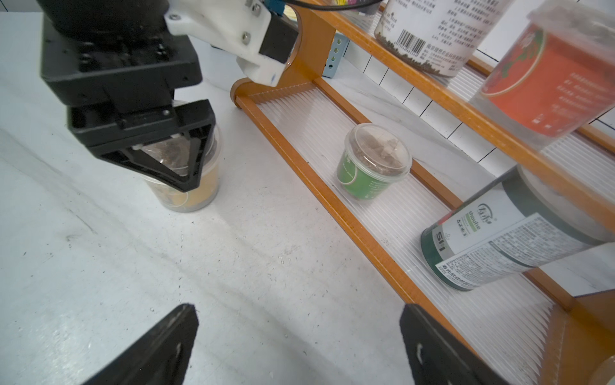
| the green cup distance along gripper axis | 16 centimeters |
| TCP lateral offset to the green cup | right 8 centimeters |
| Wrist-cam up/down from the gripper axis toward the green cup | up |
